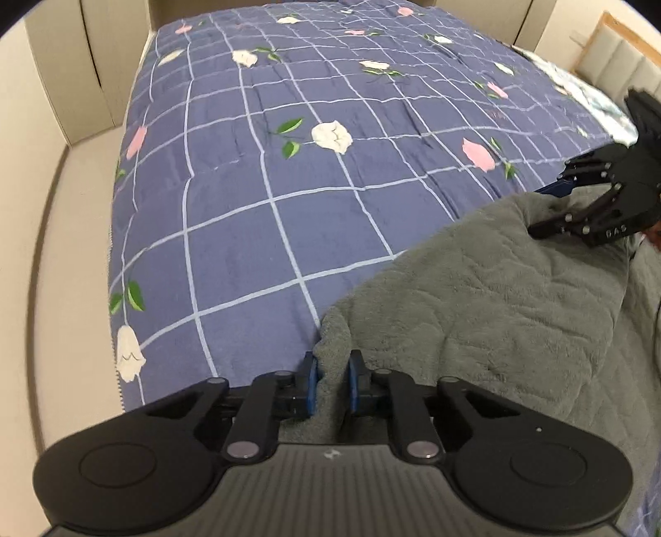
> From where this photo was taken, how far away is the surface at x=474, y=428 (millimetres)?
64 mm.
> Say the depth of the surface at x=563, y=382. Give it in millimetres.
146 mm.
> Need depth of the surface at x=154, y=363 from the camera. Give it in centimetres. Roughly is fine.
17 cm.
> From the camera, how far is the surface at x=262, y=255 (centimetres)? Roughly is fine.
20 cm.
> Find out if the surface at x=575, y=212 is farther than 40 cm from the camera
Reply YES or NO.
NO.
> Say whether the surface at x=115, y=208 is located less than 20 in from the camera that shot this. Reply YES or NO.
YES.
